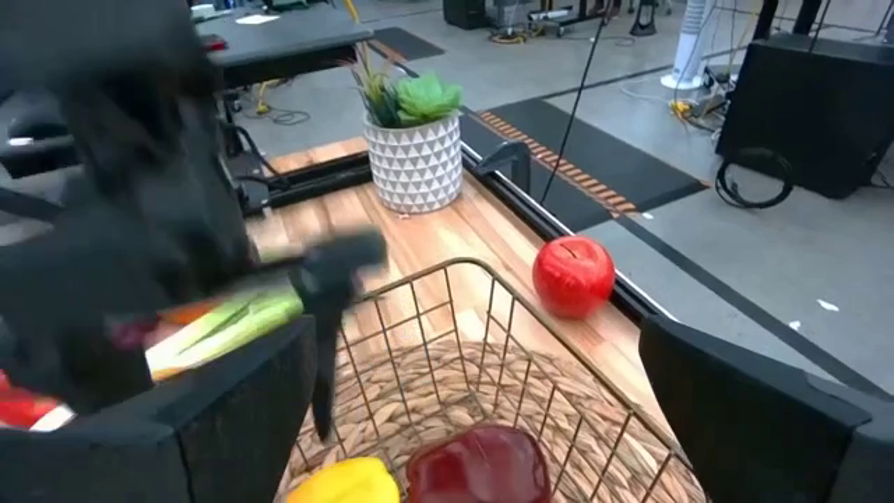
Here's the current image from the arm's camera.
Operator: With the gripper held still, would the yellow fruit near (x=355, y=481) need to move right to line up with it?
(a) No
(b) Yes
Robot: b
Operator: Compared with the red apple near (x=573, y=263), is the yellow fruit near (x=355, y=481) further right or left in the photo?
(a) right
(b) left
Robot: b
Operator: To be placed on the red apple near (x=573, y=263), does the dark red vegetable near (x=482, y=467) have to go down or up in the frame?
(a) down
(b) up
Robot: b
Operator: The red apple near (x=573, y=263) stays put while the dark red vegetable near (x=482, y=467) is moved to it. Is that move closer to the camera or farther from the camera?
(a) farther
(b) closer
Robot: a
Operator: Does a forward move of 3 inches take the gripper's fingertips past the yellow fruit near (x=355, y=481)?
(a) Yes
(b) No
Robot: b
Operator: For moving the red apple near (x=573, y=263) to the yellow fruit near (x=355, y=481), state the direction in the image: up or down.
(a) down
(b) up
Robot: a
